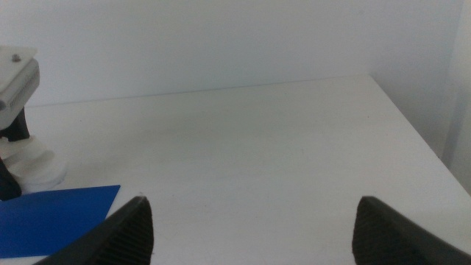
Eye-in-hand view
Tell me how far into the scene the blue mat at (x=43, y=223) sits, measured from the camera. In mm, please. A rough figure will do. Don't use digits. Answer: three hundred sixty-three millimetres
